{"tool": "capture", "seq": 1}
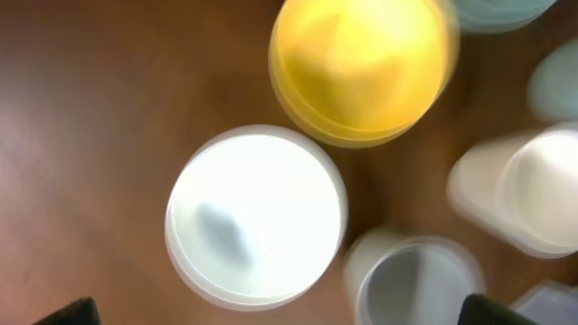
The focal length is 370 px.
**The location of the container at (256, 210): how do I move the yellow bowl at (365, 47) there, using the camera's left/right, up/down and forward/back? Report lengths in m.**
0.084 metres to the left, 0.127 metres down, 0.008 metres forward

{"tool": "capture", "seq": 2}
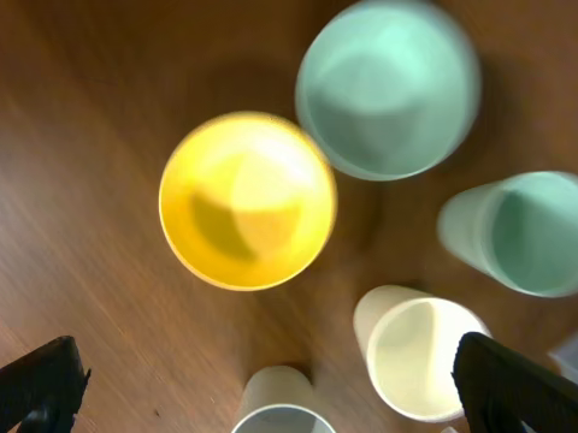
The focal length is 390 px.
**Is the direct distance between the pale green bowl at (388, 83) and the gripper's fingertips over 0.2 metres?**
Yes

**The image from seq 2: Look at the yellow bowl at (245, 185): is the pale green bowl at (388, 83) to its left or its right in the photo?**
Right

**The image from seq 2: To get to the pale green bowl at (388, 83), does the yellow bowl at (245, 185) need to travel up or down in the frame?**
Up

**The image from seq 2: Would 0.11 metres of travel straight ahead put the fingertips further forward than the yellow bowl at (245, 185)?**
No

